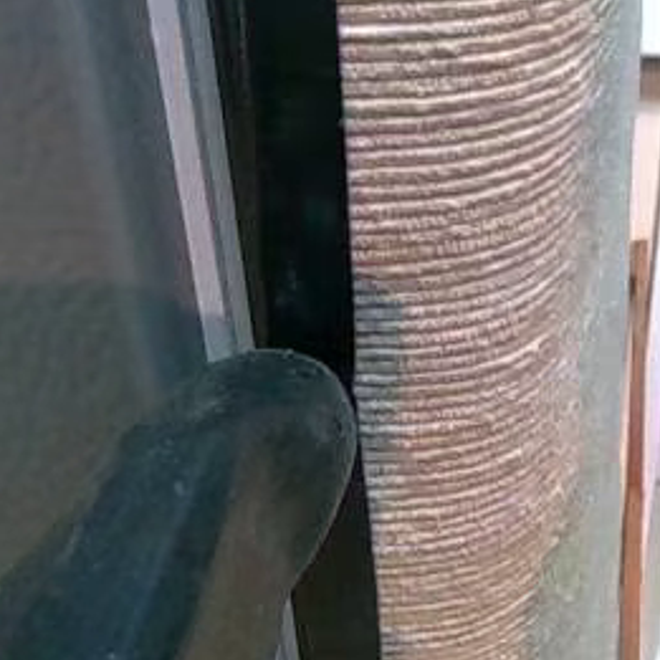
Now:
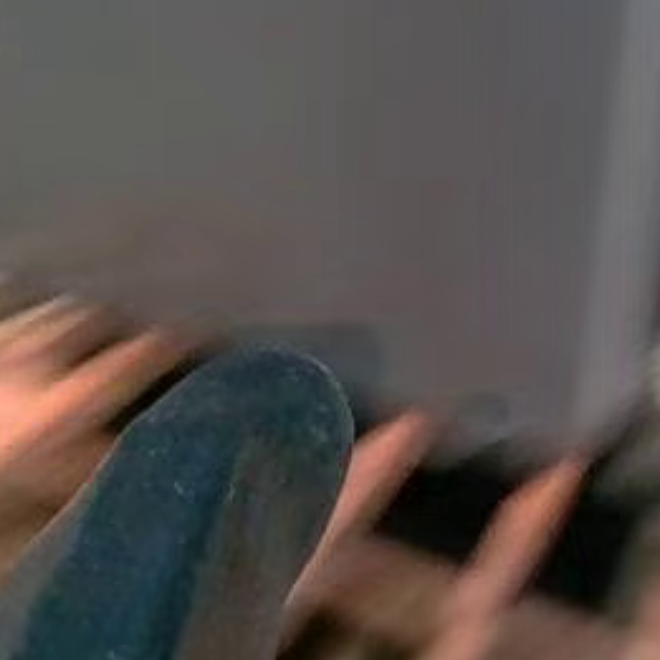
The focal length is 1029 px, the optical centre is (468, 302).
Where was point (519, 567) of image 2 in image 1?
out of view
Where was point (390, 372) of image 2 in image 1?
out of view
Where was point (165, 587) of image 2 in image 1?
on the gripper
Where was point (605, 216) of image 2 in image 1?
out of view
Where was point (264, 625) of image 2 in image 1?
on the gripper
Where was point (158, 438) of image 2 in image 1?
on the gripper
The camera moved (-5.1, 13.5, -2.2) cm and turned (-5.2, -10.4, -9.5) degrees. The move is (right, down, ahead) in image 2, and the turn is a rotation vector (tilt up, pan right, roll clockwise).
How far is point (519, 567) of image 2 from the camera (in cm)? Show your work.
In image 1: out of view, so can't triangulate
Estimated depth ≈ 28.6 cm
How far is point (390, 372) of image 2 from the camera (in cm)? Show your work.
In image 1: out of view, so can't triangulate
Estimated depth ≈ 28.0 cm
